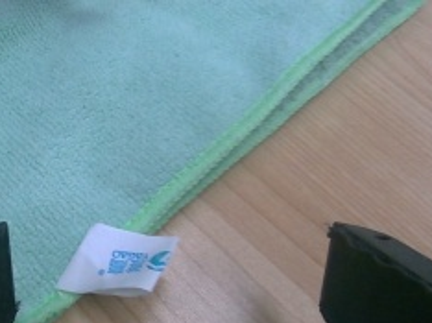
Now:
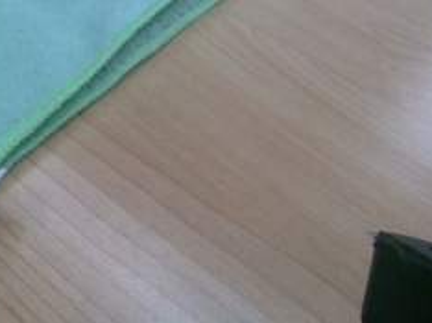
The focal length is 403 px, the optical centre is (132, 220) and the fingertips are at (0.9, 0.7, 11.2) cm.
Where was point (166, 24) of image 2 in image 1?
[341, 54]
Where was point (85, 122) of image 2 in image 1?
[247, 171]
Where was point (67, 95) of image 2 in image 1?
[236, 140]
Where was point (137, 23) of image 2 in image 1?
[317, 54]
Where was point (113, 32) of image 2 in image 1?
[288, 64]
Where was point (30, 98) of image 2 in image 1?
[193, 141]
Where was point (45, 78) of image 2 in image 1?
[208, 116]
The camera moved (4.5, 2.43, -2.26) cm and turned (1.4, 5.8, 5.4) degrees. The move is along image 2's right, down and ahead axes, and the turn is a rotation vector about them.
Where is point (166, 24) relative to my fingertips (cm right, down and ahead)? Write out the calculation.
Same point in image 1: (341, 54)
Lens distortion: small
Corrected for the turn = (341, 54) rotated by (-1.4, -5.8, -5.4) degrees = (275, 56)
Shift in x = 275 - 166 = 109 px
Pixels from centre = 275 - 132 = 143 px
Depth = (focal length * move right - pixels from centre * move ahead) / shift = (403 * 4.5 - 143 * (-2.26)) / 109 = (1813.5 - (-323.18)) / 109 = 2136.68 / 109 = 19.6 cm
Right of the camera = (x - centre x) * depth / focal length = (166 - 132) * 19.6 / 403 = 1.7 cm
Down from the camera = (y - centre y) * depth / focal length = (24 - 220) * 19.6 / 403 = -9.5 cm
From the fingertips = (right, down, depth) - fingertips = (1.7, -9.5, 19.6) - (0.9, 0.7, 11.2) = (0.8, -10.2, 8.4) cm
Between the fingers? no
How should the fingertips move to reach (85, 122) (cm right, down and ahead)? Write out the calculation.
Same point in image 1: (247, 171)
Lens distortion: small
Corrected for the turn = (247, 171) rotated by (-1.4, -5.8, -5.4) degrees = (199, 174)
Shift in x = 199 - 85 = 114 px
Pixels from centre = 199 - 132 = 67 px
Depth = (focal length * move right - pixels from centre * move ahead) / shift = (403 * 4.5 - 67 * (-2.26)) / 114 = (1813.5 - (-151.42)) / 114 = 1964.92 / 114 = 17.2 cm
Right of the camera = (x - centre x) * depth / focal length = (85 - 132) * 17.2 / 403 = -2.0 cm
Down from the camera = (y - centre y) * depth / focal length = (122 - 220) * 17.2 / 403 = -4.2 cm
From the fingertips = (right, down, depth) - fingertips = (-2.0, -4.2, 17.2) - (0.9, 0.7, 11.2) = (-2.9, -4.9, 6.0) cm
Between the fingers? no
